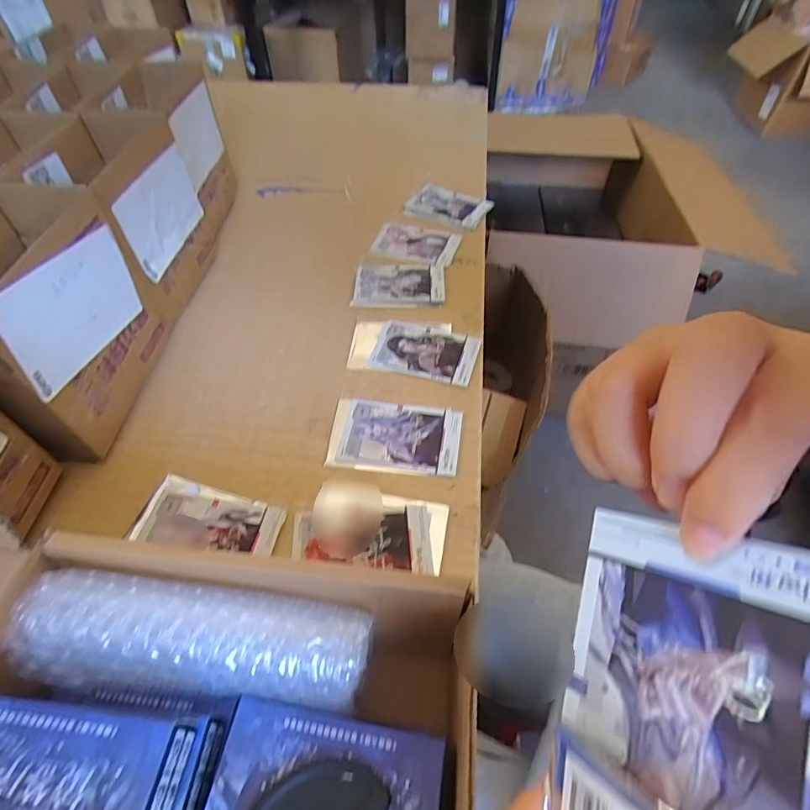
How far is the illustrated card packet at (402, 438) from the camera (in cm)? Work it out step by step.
Edges: (331, 430), (459, 445)
True size ≈ 11.0 cm
Size in pixels = sqrt((459 - 331)^2 + (445 - 430)^2) = 129 px
Focal length ≈ 470 px
Distance = focal length * true size / size in pixels = 470 * 11.0 / 129 = 40.1 cm
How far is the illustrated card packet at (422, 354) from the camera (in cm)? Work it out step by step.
Edges: (352, 337), (477, 359)
True size ≈ 12.6 cm
Size in pixels = sqrt((477 - 352)^2 + (359 - 337)^2) = 127 px
Distance = focal length * true size / size in pixels = 470 * 12.6 / 127 = 46.6 cm
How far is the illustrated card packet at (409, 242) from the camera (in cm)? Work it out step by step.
Edges: (376, 236), (456, 252)
True size ≈ 10.1 cm
Size in pixels = sqrt((456 - 376)^2 + (252 - 236)^2) = 82 px
Distance = focal length * true size / size in pixels = 470 * 10.1 / 82 = 57.9 cm
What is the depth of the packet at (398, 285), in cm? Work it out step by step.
Edges: (353, 285), (445, 285)
True size ≈ 10.3 cm
Size in pixels = 445 - 353 = 92 px
Distance = focal length * true size / size in pixels = 470 * 10.3 / 92 = 52.6 cm
